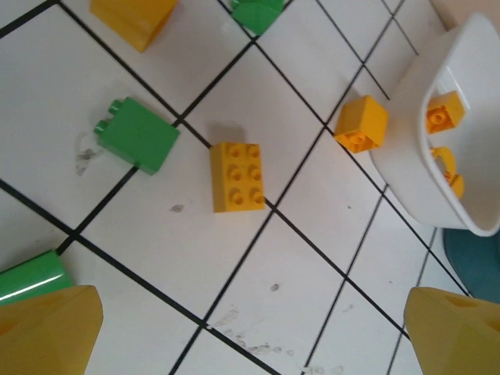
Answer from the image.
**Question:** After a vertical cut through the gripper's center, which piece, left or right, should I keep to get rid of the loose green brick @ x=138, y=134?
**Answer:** Right.

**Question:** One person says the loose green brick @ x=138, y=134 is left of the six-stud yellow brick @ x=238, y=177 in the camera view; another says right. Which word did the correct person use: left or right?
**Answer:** Left.

